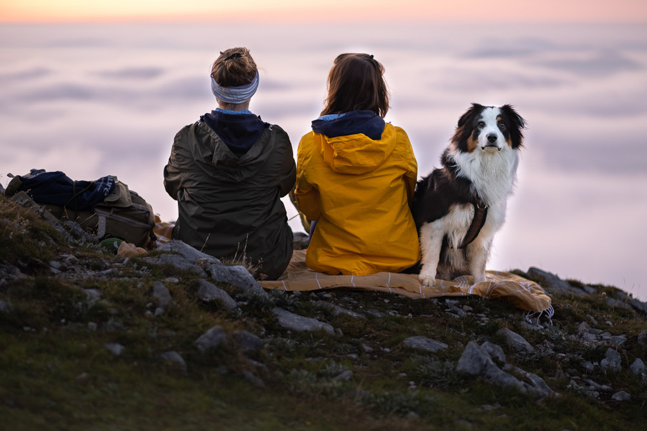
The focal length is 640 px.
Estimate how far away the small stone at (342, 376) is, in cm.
477.7
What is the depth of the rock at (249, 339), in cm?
487.5
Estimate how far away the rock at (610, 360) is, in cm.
627.3
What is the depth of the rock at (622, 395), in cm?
568.4
